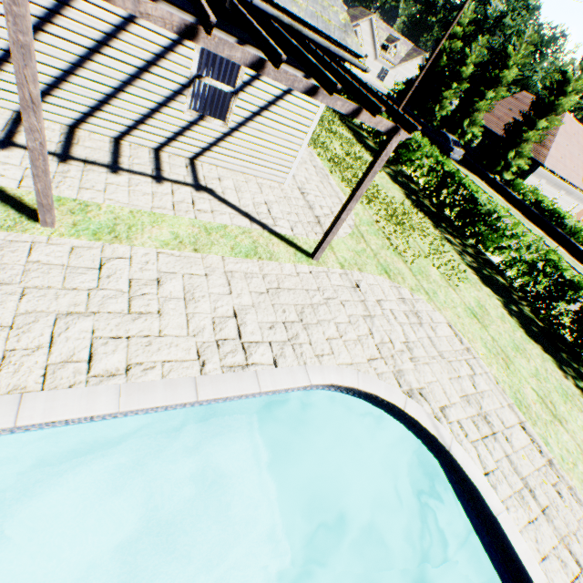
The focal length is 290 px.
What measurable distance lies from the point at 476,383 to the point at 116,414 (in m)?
6.75

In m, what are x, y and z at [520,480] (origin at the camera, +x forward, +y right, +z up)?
(5.02, 3.95, -3.26)

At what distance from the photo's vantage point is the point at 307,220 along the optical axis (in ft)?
25.6

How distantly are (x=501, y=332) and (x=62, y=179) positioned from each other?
1107cm

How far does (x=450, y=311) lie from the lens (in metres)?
7.97

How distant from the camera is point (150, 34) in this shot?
210 inches

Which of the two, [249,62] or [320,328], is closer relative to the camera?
[249,62]

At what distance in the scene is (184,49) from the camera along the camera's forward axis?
5.64m

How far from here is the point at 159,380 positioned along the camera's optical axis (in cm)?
352

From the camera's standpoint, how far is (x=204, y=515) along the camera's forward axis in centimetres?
516

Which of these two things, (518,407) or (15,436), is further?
(518,407)

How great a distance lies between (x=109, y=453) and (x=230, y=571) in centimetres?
287

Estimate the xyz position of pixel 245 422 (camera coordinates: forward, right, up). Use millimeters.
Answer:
(5199, -821, -2332)

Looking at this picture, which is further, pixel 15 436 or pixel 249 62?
pixel 249 62

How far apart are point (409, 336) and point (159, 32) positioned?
7.68 meters

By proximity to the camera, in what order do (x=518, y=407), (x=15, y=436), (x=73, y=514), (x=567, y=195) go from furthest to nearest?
(x=567, y=195), (x=518, y=407), (x=73, y=514), (x=15, y=436)

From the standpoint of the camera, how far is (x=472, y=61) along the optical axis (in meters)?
30.1

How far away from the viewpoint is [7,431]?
2.88m

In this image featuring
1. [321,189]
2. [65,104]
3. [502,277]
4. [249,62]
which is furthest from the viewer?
[502,277]

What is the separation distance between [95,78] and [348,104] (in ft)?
16.3

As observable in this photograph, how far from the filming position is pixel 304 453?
22.2 ft

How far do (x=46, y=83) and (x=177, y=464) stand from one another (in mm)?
7508

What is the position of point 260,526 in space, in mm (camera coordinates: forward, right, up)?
(5449, -587, -4385)
